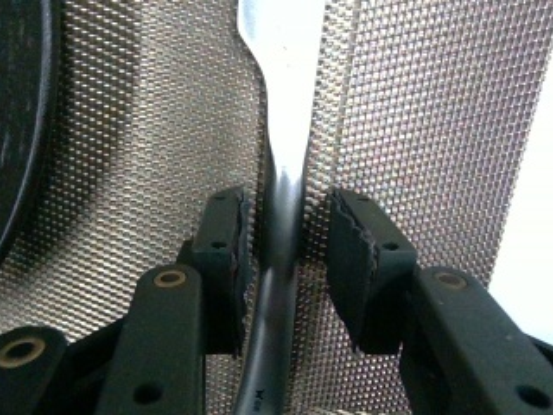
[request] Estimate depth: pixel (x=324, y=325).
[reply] 119 millimetres, roughly.
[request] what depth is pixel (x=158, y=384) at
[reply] Roughly 46 millimetres.
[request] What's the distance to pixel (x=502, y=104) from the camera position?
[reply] I'd say 104 millimetres.
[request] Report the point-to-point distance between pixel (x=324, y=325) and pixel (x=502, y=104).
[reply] I'd say 81 millimetres.
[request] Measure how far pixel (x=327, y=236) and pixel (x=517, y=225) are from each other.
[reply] Estimated: 56 millimetres.
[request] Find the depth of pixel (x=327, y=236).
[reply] 111 millimetres from the camera.
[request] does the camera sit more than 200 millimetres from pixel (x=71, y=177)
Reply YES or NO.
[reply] NO
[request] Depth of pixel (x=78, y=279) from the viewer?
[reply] About 109 millimetres.
